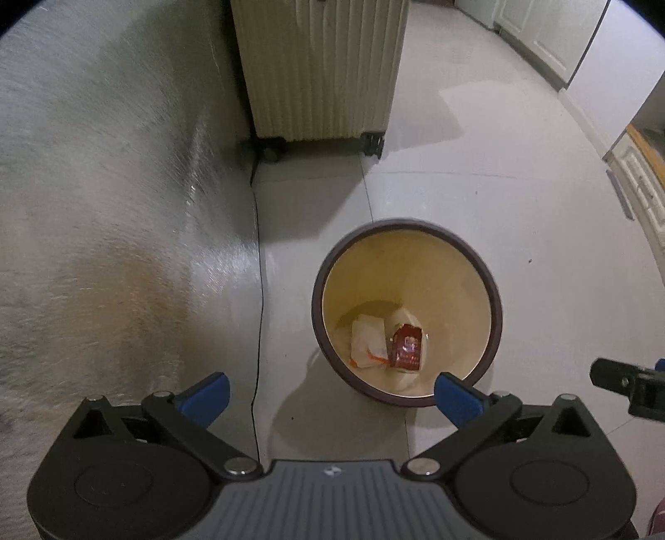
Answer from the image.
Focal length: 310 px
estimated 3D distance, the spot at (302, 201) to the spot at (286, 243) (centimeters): 12
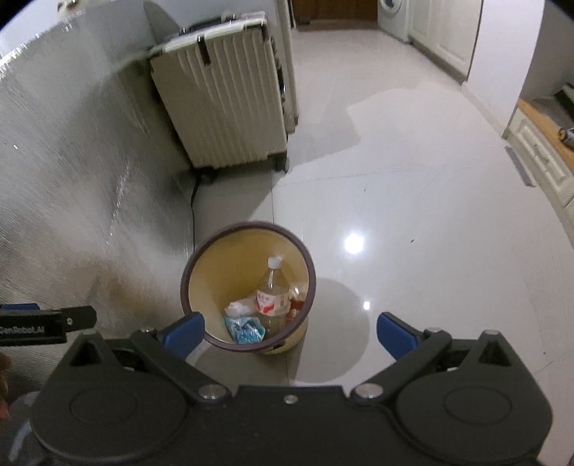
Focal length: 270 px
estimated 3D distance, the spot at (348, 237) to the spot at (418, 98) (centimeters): 97
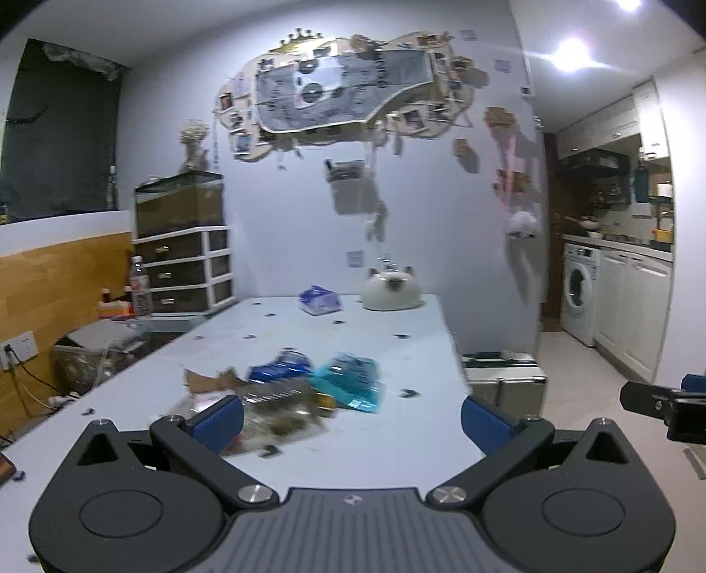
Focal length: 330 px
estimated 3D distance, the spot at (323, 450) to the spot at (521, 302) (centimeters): 96
